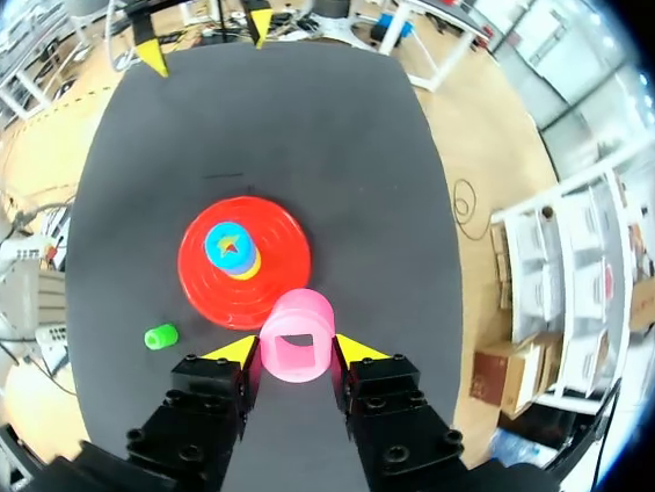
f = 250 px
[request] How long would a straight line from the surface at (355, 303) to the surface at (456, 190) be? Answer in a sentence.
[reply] A straight line from the surface at (355, 303) to the surface at (456, 190) would be 134.7 centimeters long.
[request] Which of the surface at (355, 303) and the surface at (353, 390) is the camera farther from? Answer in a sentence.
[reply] Of the two, the surface at (355, 303) and the surface at (353, 390), the farther is the surface at (355, 303).
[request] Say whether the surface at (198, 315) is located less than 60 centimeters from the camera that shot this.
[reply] Yes.
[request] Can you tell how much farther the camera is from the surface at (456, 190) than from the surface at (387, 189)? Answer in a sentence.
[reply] Along the optical axis, the surface at (456, 190) is offset behind the surface at (387, 189) by 98.3 centimeters.
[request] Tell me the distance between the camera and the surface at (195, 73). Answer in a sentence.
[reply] The surface at (195, 73) appears at a camera distance of 34.6 centimeters.
